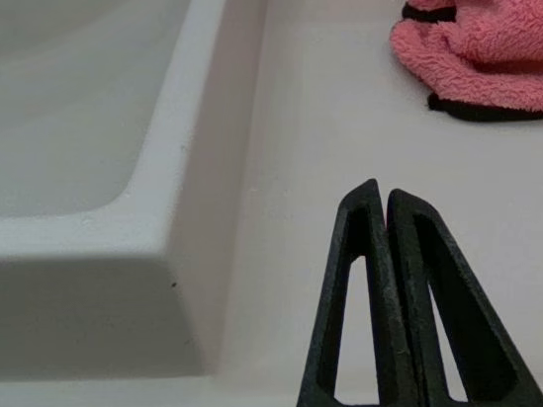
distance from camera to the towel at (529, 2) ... 27.3 cm
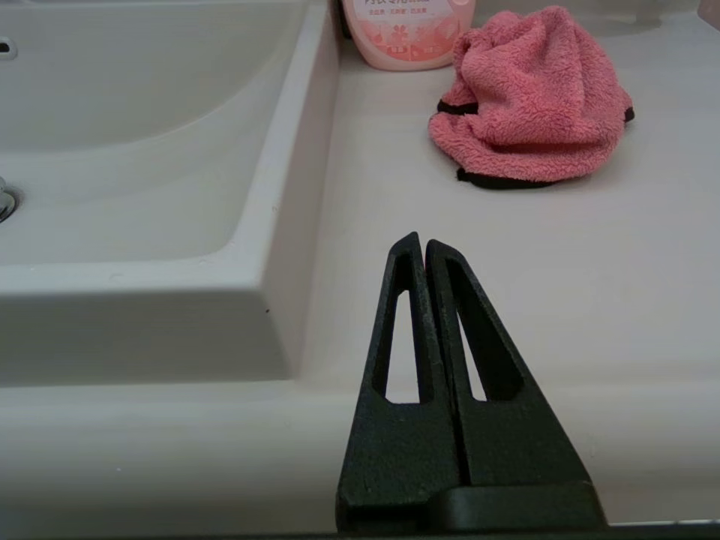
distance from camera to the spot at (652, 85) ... 37.0 cm
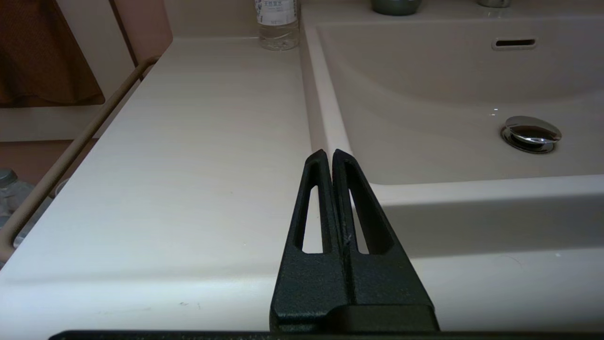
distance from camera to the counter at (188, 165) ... 29.3 cm
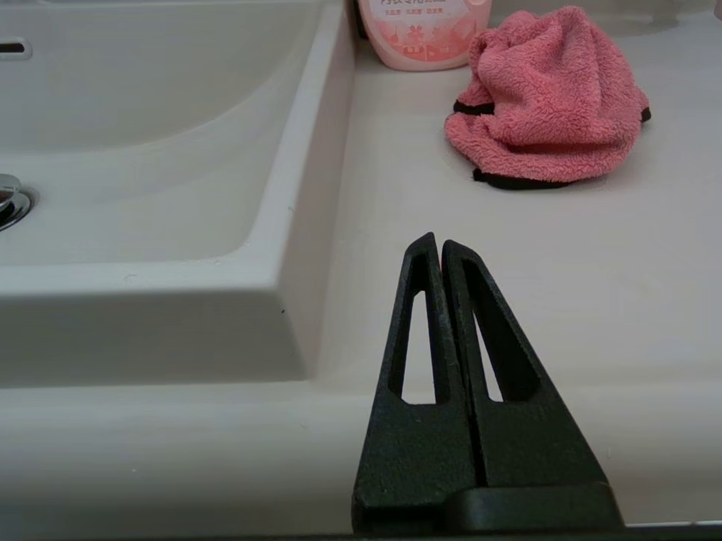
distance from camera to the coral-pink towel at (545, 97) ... 27.4 cm
